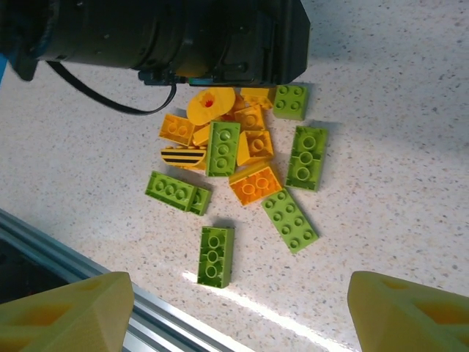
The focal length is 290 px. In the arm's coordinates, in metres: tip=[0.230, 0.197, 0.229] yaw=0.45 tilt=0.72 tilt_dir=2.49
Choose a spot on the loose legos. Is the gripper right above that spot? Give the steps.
Loose legos: at (242, 162)
Spot straight below the gripper: (318, 245)
Gap right in the image ≈ -0.073 m
Gap up in the image ≈ 0.088 m
Image right, in the arm's axes = (cos(yaw), sin(yaw)) = (cos(0.45), sin(0.45)) = (0.900, 0.435)
Image up, in the arm's axes = (-sin(yaw), cos(yaw)) = (-0.435, 0.900)
Move = gap right × image right + gap up × image up = -0.073 × (0.900, 0.435) + 0.088 × (-0.435, 0.900) = (-0.104, 0.047) m
Target = tip + move = (0.230, 0.197) + (-0.104, 0.047) = (0.126, 0.244) m
Distance to move = √((-0.104)² + 0.047²) = 0.114 m
Lined up (within 0.02 m)? 0.114 ≥ 0.02, so no
